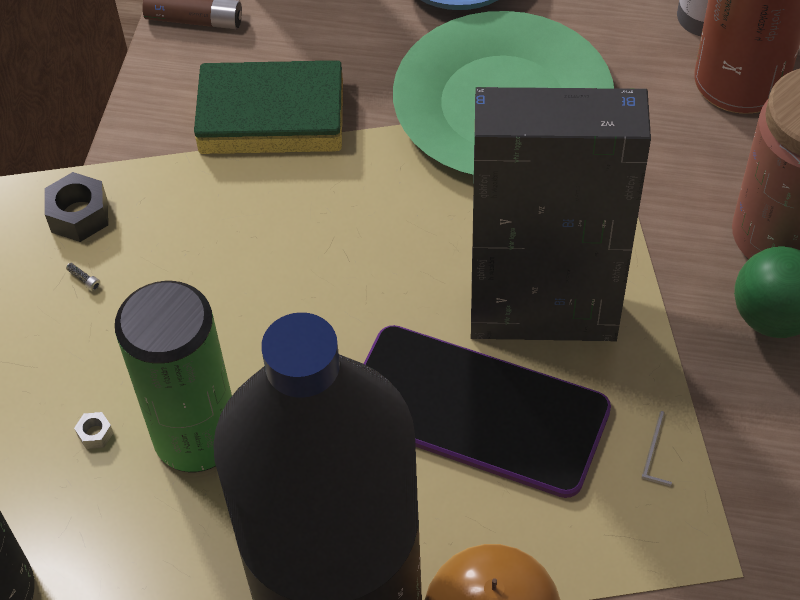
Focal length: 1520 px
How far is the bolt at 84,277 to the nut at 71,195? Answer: Approx. 6.8 cm.
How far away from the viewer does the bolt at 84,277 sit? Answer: Approx. 99.2 cm.
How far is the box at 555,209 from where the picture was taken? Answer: Approx. 84.9 cm.
